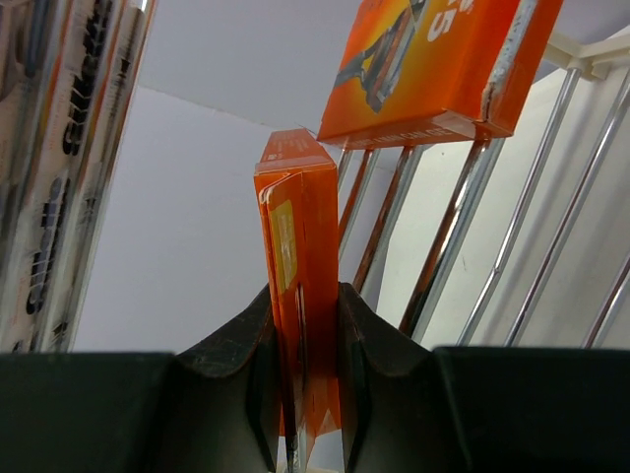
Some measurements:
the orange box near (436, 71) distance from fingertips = 9 cm
